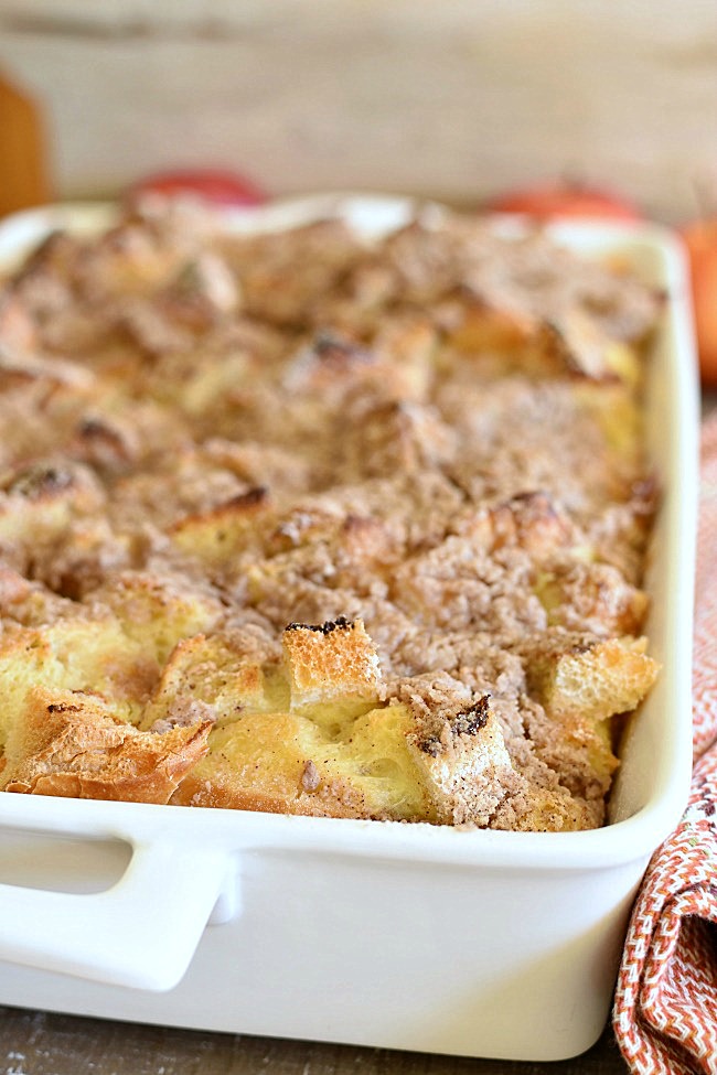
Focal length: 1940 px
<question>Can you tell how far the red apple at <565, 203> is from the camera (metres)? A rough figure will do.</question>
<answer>0.97 metres</answer>
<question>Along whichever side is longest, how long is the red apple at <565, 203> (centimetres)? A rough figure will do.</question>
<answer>7 centimetres</answer>
